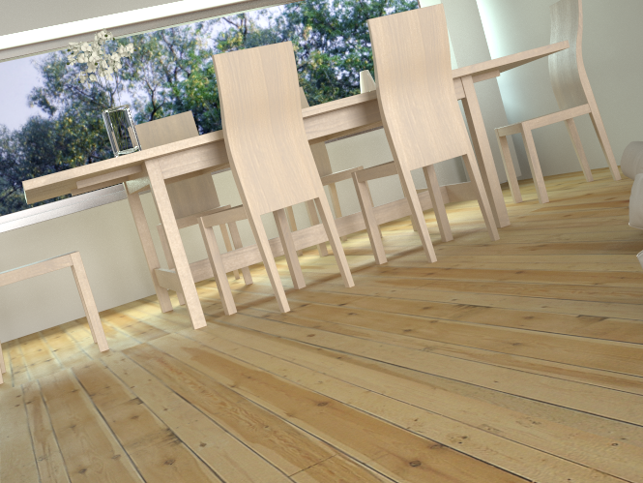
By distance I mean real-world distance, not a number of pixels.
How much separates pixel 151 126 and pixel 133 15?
112 centimetres

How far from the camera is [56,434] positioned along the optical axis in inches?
93.2

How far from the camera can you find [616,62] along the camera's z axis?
201 inches

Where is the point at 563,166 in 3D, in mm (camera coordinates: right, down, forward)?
(1650, -515, 5836)

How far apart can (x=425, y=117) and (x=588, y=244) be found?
0.96 metres

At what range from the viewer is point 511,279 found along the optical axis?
2.72 metres

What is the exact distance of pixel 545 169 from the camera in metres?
6.02

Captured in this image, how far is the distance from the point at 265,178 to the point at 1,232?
8.24ft

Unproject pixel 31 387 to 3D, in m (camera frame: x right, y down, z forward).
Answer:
(-1.10, 0.55, 3.26)

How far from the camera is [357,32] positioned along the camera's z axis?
21.5ft

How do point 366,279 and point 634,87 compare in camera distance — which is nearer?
point 366,279

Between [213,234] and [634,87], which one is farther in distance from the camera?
[634,87]

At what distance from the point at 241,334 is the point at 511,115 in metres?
3.72

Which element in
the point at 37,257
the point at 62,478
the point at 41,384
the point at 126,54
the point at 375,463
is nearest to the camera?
the point at 375,463

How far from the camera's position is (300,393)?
207 cm

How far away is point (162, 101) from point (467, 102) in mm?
2739

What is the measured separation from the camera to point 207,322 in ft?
11.9

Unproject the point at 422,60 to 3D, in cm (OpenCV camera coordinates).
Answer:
(42, -75, 354)

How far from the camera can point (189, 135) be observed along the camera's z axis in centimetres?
496

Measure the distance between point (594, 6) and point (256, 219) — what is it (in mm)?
2936

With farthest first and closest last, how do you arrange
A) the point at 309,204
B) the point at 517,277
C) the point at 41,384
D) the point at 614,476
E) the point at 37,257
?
the point at 37,257 > the point at 309,204 > the point at 41,384 > the point at 517,277 > the point at 614,476

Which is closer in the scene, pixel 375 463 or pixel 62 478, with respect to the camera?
pixel 375 463

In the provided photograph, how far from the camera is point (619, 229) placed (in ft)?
10.0
